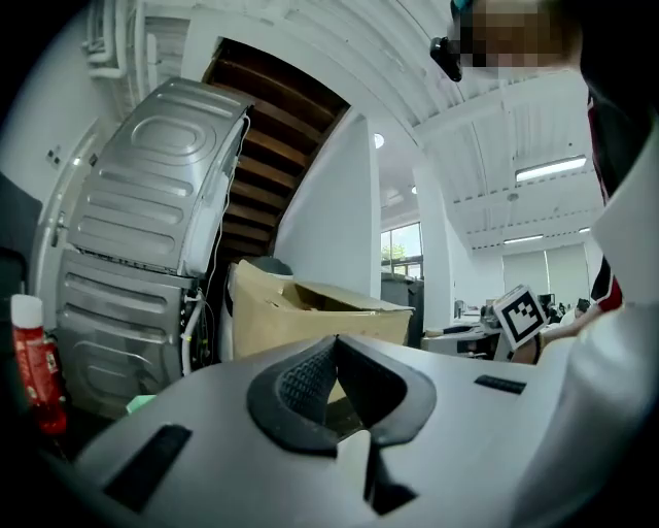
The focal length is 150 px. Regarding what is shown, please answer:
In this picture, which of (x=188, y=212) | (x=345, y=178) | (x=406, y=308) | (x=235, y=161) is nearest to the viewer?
(x=188, y=212)

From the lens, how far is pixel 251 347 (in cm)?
32.9

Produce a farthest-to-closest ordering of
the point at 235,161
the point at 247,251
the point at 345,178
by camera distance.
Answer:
the point at 247,251 → the point at 345,178 → the point at 235,161

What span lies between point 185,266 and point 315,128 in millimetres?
1626

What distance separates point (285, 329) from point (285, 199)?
5.671 ft

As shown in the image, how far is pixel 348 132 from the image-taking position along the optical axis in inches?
50.16

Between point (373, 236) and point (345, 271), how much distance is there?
27.7cm

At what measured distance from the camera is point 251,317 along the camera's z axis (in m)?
0.336

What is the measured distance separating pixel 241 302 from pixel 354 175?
111.0cm

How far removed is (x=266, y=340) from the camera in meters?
0.289

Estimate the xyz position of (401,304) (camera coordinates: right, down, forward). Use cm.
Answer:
(57.3, 34.8, 118.8)

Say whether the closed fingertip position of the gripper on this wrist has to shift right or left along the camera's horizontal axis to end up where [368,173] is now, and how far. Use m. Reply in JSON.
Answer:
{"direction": "right", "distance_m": 0.245}

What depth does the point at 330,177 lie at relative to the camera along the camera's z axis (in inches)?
53.61

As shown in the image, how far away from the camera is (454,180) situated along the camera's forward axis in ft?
6.402

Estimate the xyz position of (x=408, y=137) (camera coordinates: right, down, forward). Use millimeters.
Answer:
(763, -1235, 1200)

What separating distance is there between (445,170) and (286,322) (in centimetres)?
276.9

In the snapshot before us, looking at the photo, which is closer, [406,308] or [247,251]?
[406,308]

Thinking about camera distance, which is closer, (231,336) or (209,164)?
(209,164)

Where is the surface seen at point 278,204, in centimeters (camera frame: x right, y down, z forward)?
(-61.2, -67.2, 169.8)

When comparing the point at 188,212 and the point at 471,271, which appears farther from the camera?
the point at 471,271

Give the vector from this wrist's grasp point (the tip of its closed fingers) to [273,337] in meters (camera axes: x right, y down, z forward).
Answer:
(-0.124, 0.099, 0.175)

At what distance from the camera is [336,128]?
54.24 inches

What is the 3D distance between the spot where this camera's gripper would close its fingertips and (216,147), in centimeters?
72.5

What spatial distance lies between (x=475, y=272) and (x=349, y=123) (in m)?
6.683

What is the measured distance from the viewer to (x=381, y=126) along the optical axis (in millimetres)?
1136

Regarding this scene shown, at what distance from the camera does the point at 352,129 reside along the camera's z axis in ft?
4.029

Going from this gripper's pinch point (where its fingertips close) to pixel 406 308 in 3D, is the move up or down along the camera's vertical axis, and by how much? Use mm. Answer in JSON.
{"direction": "down", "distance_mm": 119}
